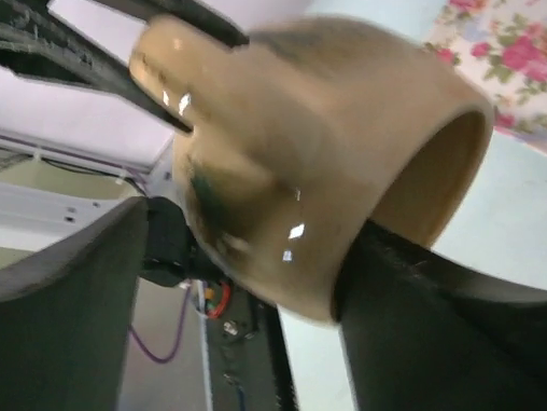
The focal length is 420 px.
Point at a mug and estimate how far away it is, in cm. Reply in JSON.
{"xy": [330, 124], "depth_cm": 9.1}
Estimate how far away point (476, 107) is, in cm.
10.8
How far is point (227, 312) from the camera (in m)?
0.503
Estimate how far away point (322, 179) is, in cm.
9.3
